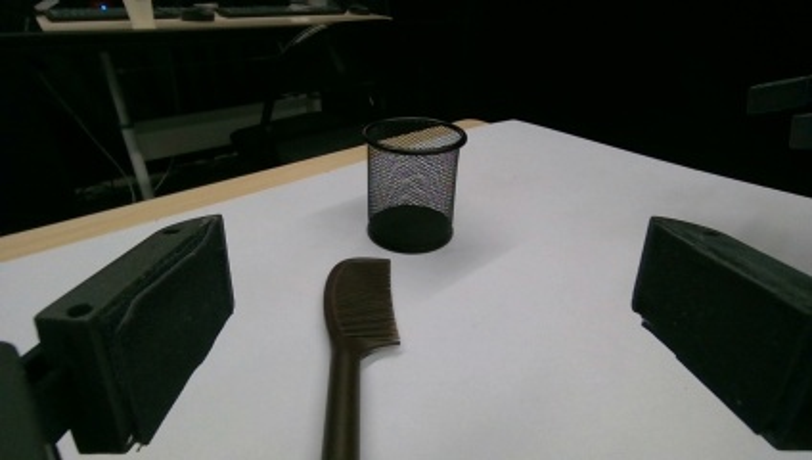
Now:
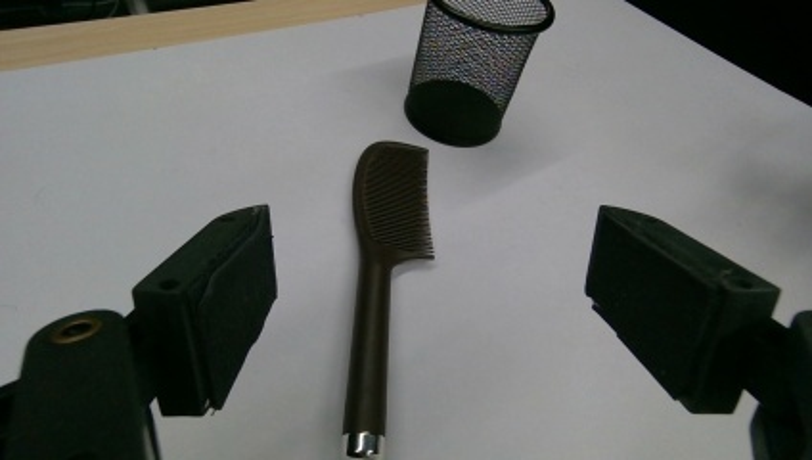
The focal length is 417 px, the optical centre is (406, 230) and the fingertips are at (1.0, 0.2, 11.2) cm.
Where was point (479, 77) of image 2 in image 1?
[424, 196]
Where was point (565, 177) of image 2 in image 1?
[519, 261]
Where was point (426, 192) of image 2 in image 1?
[390, 292]
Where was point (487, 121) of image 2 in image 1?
[439, 228]
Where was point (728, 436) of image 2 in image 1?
out of view
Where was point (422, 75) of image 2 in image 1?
[377, 205]
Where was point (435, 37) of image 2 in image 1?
[380, 171]
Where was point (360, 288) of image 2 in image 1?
[331, 377]
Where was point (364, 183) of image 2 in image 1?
[333, 292]
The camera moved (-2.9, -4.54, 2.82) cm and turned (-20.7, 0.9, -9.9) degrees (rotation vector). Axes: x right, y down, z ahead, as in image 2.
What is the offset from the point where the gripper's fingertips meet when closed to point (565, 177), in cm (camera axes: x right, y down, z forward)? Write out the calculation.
Same point in image 1: (519, 261)
Lens distortion: small
With the camera's turn undone = (519, 261) rotated by (20.7, -0.9, 9.9) degrees = (521, 127)
Parallax in y = 127 − 177 = -50 px
Pixels from centre = 127 − 230 = -103 px
Depth = (focal length × move down − pixels from centre × move ahead) / parallax = (417 × (-4.54) − (-103) × 2.82) / (-50) = (-1893.18 − (-290.46)) / (-50) = -1602.72 / (-50) = 32.1 cm
Right of the camera = (x − centre x) × depth / focal length = (565 − 406) × 32.1 / 417 = 12.2 cm
Down from the camera = (y − centre y) × depth / focal length = (177 − 230) × 32.1 / 417 = -4.1 cm
From the fingertips = (right, down, depth) − fingertips = (12.2, -4.1, 32.1) − (1.0, 0.2, 11.2) = (11.2, -4.3, 20.9) cm
Would the fingertips close on that exact spot? no
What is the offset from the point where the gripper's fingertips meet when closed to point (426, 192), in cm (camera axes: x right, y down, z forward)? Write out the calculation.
Same point in image 1: (390, 292)
Lens distortion: small
With the camera's turn undone = (390, 292) rotated by (20.7, -0.9, 9.9) degrees = (386, 136)
Parallax in y = 136 − 192 = -56 px
Pixels from centre = 136 − 230 = -94 px
Depth = (focal length × move down − pixels from centre × move ahead) / parallax = (417 × (-4.54) − (-94) × 2.82) / (-56) = (-1893.18 − (-265.08)) / (-56) = -1628.1 / (-56) = 29.1 cm
Right of the camera = (x − centre x) × depth / focal length = (426 − 406) × 29.1 / 417 = 1.4 cm
Down from the camera = (y − centre y) × depth / focal length = (192 − 230) × 29.1 / 417 = -2.7 cm
From the fingertips = (right, down, depth) − fingertips = (1.4, -2.7, 29.1) − (1.0, 0.2, 11.2) = (0.4, -2.9, 17.9) cm
Would the fingertips close on that exact spot? no
